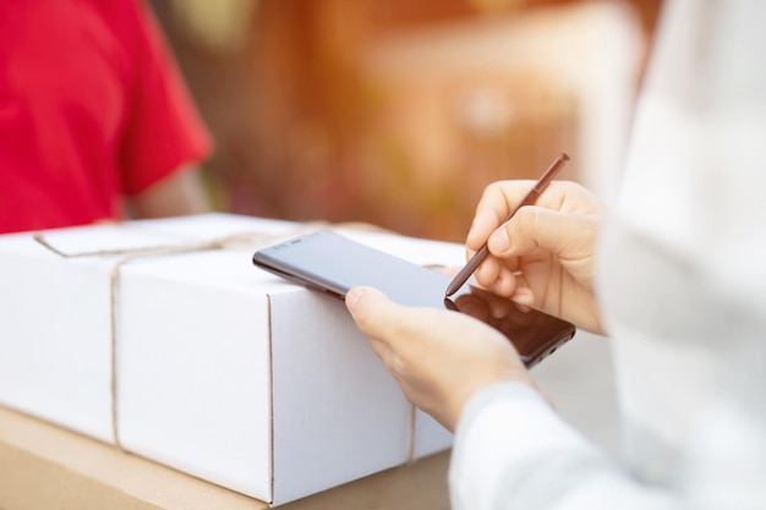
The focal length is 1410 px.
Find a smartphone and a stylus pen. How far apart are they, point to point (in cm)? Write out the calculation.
Smartphone: pixel (408, 286), depth ≈ 67.5 cm
Stylus pen: pixel (524, 202), depth ≈ 71.8 cm
Difference across the image ≈ 7.3 cm
Depth difference = 71.8 − 67.5 = 4.3 cm
Straight-line distance = √(difference across the image² + depth difference²) = √(7.3² + 4.3²) = 8.5 cm
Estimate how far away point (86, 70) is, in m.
0.939
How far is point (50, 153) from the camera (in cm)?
92.6
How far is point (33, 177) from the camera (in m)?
0.924
